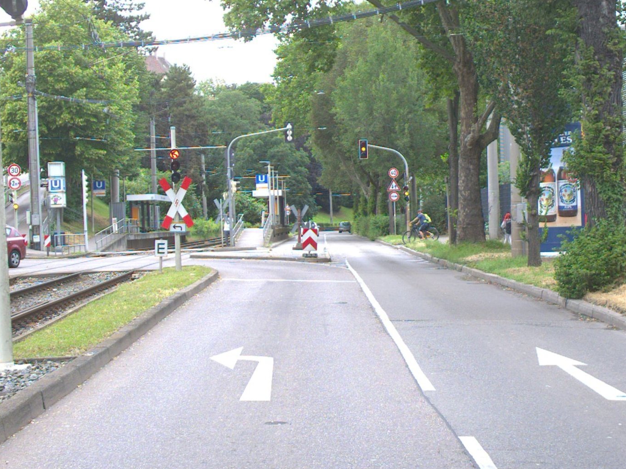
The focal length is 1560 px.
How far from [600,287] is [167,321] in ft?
23.9

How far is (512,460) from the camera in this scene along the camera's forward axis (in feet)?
31.9

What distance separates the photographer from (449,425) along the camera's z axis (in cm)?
1134

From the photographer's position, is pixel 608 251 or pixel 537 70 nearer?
pixel 608 251

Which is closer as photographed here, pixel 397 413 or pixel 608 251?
pixel 397 413

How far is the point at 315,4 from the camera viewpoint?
4444cm

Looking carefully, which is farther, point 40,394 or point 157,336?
point 157,336

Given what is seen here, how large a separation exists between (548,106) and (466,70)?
16070 millimetres

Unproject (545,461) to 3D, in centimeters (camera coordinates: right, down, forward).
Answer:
(145, 140, 976)

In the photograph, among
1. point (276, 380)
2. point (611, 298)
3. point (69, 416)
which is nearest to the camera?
point (69, 416)

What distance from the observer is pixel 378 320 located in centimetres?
2234

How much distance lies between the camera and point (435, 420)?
460 inches

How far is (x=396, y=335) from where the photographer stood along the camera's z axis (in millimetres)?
19450

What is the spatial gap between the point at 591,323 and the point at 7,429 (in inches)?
511

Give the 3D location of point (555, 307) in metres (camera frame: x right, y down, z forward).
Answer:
(3.90, 1.17, 25.19)

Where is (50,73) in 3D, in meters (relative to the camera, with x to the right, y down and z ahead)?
(-12.68, -7.76, 75.57)

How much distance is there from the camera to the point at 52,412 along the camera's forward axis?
11.8 metres

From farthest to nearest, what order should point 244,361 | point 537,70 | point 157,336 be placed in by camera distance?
1. point 537,70
2. point 157,336
3. point 244,361

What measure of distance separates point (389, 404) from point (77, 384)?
2.66 meters

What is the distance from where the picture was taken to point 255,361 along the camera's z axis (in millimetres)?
16311

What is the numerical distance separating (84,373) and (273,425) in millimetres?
2864

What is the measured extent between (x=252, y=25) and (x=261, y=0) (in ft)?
2.62

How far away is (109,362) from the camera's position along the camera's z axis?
1530cm
